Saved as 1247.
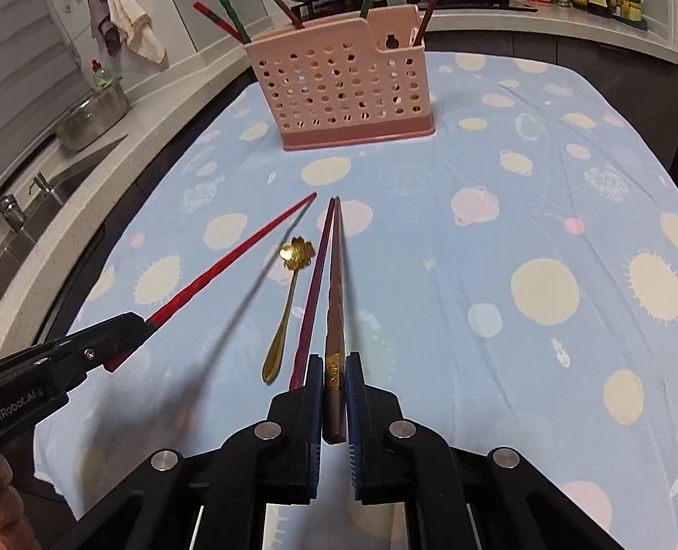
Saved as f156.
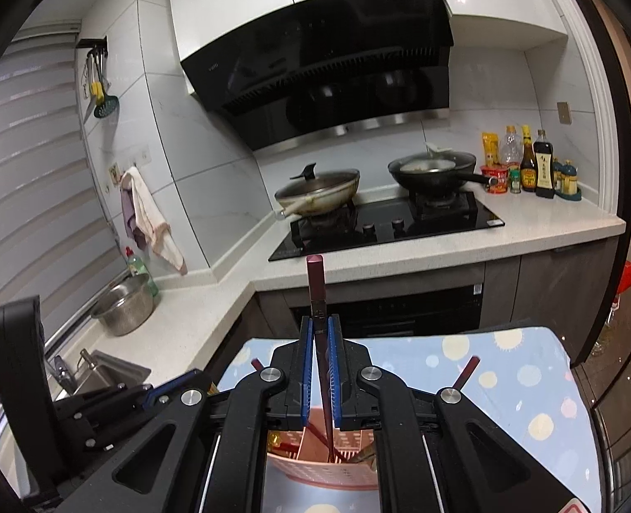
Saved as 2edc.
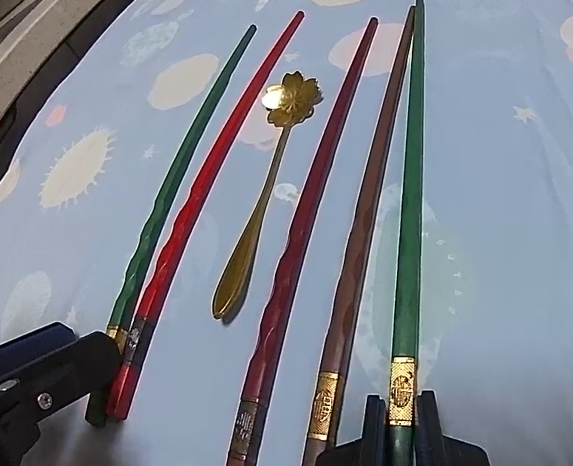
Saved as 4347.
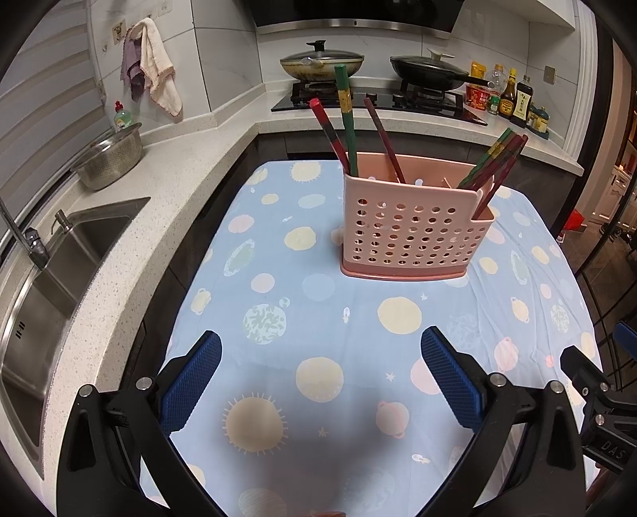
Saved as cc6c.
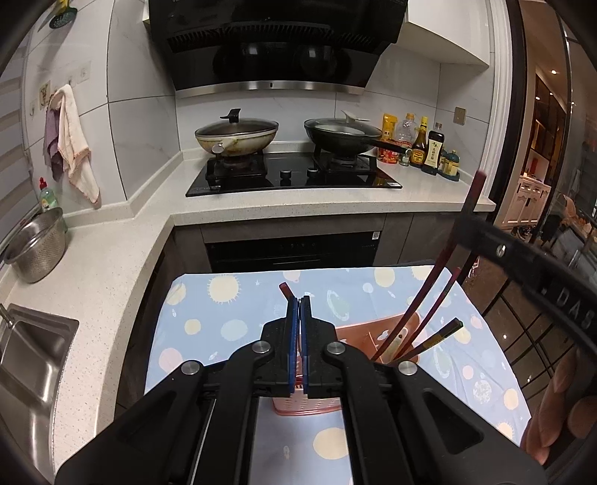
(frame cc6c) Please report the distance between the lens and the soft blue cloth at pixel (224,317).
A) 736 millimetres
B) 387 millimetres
B
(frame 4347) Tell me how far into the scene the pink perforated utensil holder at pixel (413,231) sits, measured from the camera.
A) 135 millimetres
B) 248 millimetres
B
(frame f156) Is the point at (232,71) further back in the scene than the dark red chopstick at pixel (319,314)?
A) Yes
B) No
A
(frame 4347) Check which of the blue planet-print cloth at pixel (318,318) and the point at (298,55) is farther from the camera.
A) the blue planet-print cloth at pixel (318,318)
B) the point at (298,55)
B
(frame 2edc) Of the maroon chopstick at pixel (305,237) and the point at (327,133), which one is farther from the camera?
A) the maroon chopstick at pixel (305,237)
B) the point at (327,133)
B
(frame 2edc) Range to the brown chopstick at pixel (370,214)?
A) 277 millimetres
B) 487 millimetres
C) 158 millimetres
C
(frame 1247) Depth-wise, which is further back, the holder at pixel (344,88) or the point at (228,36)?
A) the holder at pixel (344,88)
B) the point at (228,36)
B
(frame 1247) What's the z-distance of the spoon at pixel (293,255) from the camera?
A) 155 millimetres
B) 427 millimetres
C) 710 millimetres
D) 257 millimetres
D
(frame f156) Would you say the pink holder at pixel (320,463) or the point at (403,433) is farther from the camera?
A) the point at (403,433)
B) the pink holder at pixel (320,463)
B
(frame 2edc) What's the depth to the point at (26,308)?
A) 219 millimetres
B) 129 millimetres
A
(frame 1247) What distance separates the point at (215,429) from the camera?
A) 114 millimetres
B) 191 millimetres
B
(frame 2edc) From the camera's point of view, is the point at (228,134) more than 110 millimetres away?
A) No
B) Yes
B
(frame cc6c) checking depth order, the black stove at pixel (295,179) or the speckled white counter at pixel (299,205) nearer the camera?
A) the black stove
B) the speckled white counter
B
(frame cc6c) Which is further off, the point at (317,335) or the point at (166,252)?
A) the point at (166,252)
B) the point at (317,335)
A
